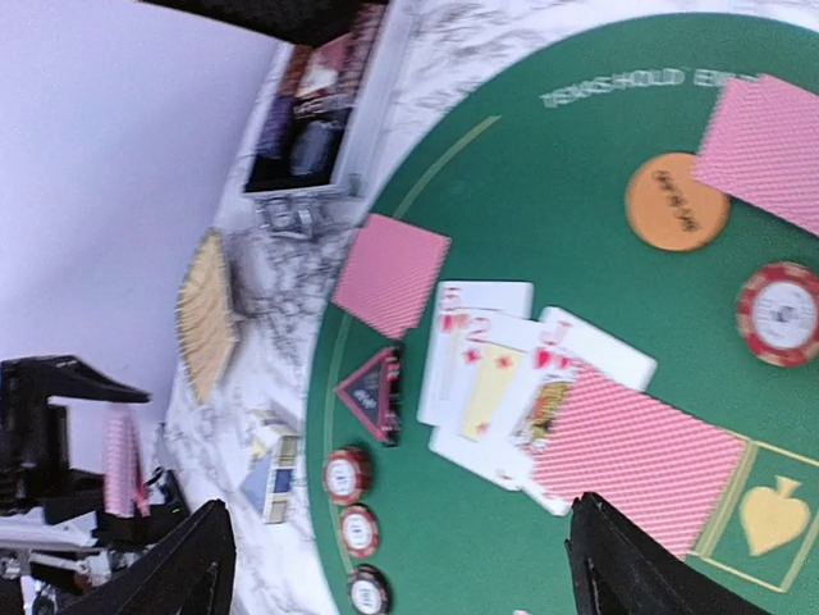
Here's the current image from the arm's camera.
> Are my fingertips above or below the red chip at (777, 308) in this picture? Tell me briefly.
The fingertips appear below the red chip at (777, 308) in the picture.
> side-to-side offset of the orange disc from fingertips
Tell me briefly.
12.8 cm to the right, more or less.
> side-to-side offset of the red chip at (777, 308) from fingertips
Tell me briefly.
14.8 cm to the right, more or less.
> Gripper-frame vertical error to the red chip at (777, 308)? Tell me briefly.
Offset is 3.0 cm up.
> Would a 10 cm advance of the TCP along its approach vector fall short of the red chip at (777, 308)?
No.
